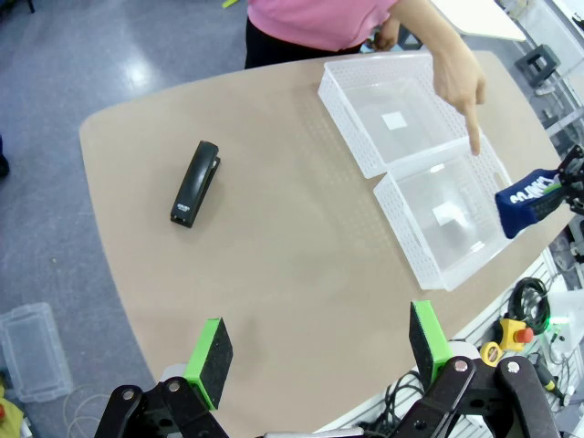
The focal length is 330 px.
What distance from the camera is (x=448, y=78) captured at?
1.414ft

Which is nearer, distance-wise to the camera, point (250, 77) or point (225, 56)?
point (250, 77)

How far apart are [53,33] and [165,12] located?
2.557 ft

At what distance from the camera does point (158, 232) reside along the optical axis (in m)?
0.448

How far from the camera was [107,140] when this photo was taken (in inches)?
18.25

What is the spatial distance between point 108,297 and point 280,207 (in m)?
1.045

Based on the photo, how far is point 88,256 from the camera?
1203mm

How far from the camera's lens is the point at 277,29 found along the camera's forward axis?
2.200 ft

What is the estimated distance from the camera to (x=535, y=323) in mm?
717

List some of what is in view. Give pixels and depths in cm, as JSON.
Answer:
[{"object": "stapler", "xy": [195, 182], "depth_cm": 43.1}]

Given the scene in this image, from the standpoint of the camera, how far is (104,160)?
0.454 meters

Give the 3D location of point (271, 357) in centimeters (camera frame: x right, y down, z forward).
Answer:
(-3.1, 18.7, 43.8)

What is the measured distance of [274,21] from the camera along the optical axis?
646mm

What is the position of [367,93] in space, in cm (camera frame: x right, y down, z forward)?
(15.1, -26.6, 62.8)

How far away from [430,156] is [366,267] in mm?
229

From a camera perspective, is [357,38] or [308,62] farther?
[357,38]

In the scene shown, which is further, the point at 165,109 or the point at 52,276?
the point at 52,276

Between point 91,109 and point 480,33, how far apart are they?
176.2 centimetres
